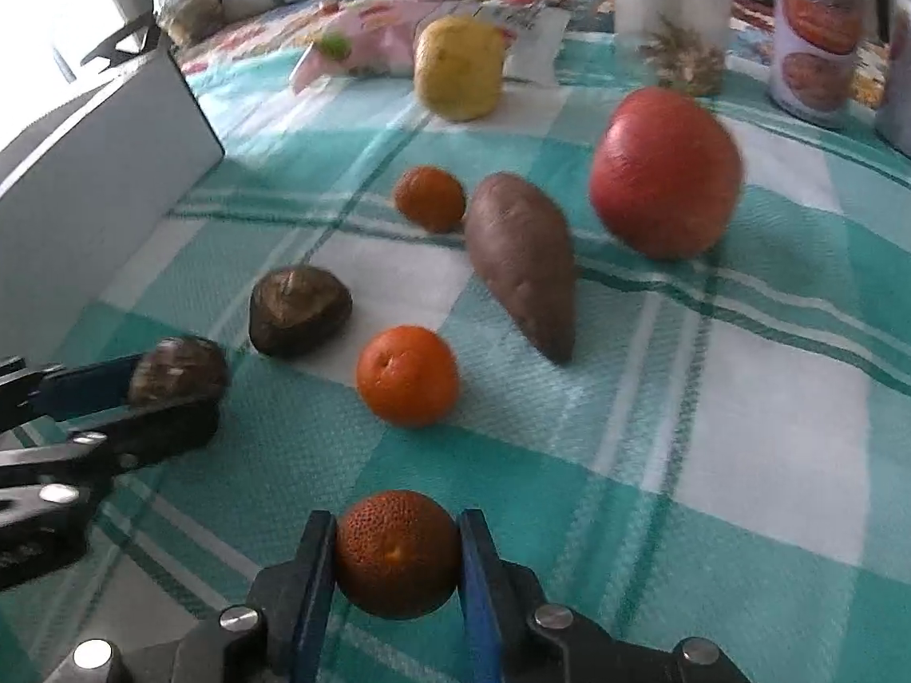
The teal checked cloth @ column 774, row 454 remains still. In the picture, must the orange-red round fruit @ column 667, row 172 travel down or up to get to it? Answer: Down
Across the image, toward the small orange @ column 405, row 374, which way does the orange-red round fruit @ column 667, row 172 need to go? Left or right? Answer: Left
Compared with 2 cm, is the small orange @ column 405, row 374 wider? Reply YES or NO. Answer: YES
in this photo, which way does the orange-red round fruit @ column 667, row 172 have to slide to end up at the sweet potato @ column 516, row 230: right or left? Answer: Left
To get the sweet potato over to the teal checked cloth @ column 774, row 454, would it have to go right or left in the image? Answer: Right
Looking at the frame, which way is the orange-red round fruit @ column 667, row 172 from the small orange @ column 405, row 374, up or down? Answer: Up
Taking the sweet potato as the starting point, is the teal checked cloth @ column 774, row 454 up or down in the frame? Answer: Down
